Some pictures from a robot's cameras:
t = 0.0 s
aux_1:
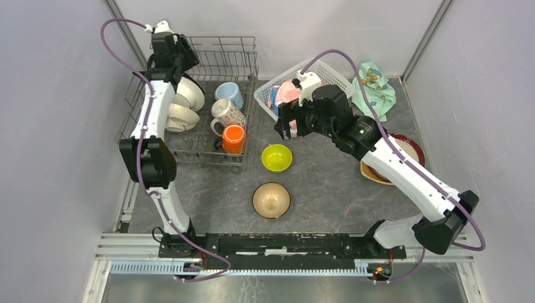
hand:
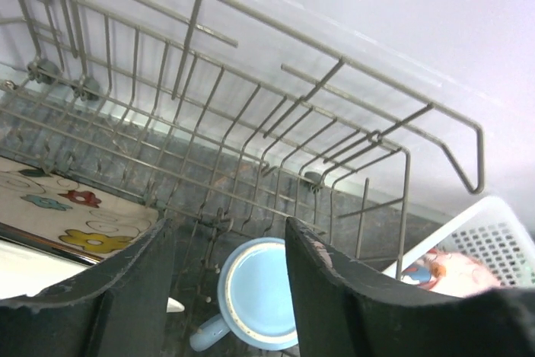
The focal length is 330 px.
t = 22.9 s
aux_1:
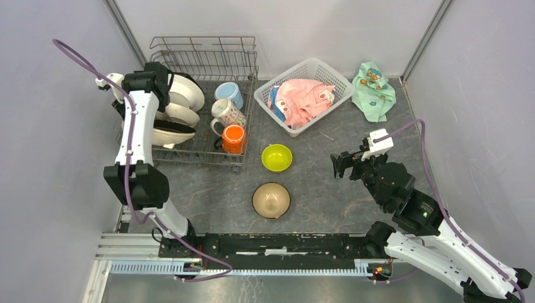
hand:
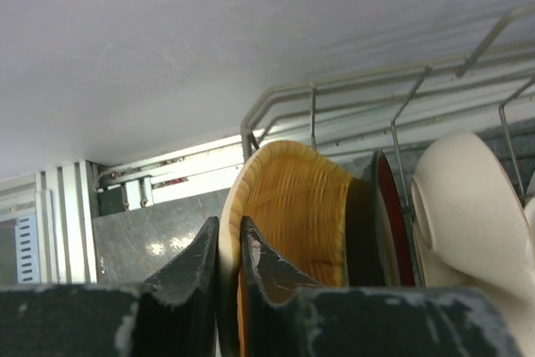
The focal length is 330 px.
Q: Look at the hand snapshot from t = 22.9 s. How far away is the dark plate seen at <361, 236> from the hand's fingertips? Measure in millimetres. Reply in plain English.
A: The gap is 94 mm.
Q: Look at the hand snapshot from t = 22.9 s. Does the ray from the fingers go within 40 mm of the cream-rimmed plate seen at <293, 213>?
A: No.
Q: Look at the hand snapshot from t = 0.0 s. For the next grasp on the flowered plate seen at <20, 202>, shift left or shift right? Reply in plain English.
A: I'm going with left.
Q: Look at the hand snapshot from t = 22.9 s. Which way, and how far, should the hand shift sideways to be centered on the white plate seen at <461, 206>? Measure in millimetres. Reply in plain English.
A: Roughly 130 mm right for the white plate seen at <461, 206>.
